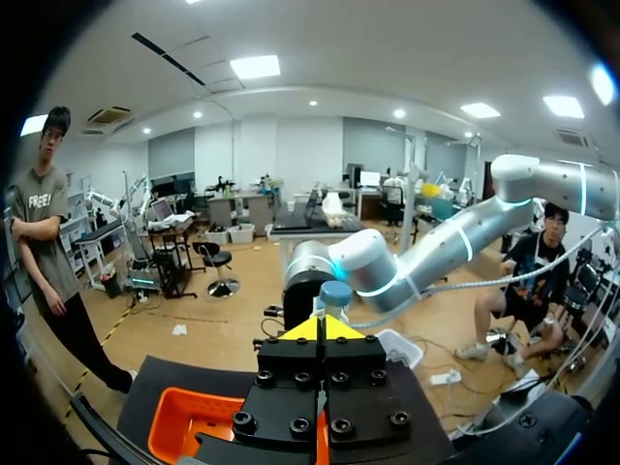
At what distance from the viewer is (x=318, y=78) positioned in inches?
93.38

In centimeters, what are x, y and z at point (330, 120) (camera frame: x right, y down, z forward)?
(26.7, -289.9, 429.9)

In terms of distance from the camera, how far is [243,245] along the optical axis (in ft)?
10.358

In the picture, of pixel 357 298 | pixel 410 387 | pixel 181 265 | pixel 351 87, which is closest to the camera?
pixel 410 387

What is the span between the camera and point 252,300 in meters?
1.853

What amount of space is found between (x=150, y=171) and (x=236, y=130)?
2876 millimetres

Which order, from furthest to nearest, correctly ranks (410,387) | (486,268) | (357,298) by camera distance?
(486,268)
(357,298)
(410,387)

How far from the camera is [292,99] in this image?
3.049 metres

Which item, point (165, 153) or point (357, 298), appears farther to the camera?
point (165, 153)

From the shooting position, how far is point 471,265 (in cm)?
251.9

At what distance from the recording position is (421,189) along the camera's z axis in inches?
176.69

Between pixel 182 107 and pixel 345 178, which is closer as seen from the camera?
pixel 182 107

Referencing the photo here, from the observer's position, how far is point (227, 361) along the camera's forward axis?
1.141 meters

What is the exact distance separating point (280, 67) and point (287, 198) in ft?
10.068

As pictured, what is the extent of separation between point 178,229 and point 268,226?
1.906 m

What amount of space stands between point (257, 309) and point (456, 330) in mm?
1798

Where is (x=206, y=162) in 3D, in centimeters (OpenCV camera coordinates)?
(-279.7, -198.0, 427.7)

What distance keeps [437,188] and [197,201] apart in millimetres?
5260

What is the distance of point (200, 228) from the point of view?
4.113m

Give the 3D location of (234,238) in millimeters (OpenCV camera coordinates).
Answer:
(-1372, -52, 3142)

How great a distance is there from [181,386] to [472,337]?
6.373ft

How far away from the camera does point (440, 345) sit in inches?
49.57

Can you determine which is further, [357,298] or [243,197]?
[243,197]
